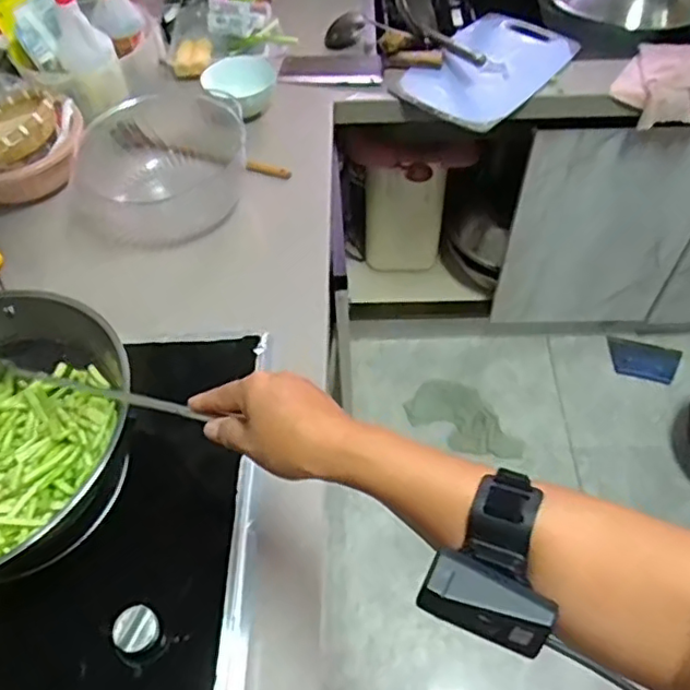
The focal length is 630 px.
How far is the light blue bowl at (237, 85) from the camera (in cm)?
105.3
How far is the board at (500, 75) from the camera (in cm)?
113.9
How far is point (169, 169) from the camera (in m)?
0.893
